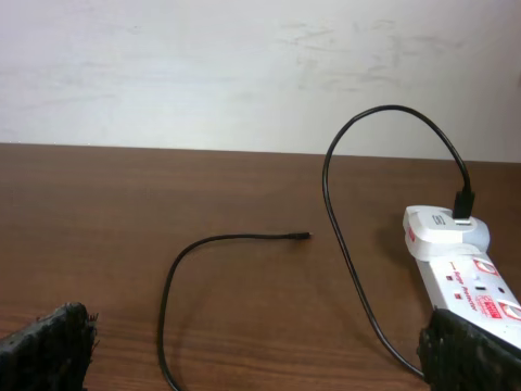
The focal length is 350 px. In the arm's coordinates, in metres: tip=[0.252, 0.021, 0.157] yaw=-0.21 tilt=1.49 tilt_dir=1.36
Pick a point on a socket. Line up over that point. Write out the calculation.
Socket: pixel (470, 288)
Where the gripper would land: below the image
Gap right in the image ≈ 0.186 m
Gap up in the image ≈ 0.167 m
Image right, in the arm's axes = (cos(yaw), sin(yaw)) = (cos(-0.21), sin(-0.21)) = (0.978, -0.208)
Image up, in the arm's axes = (-sin(yaw), cos(yaw)) = (0.208, 0.978)
Move = gap right × image right + gap up × image up = 0.186 × (0.978, -0.208) + 0.167 × (0.208, 0.978) = (0.217, 0.125) m
Goal = tip + move = (0.252, 0.021) + (0.217, 0.125) = (0.469, 0.146) m
Length of the move = √(0.217² + 0.125²) = 0.250 m
Already lined up (within 0.02 m)? 0.250 ≥ 0.02, so no
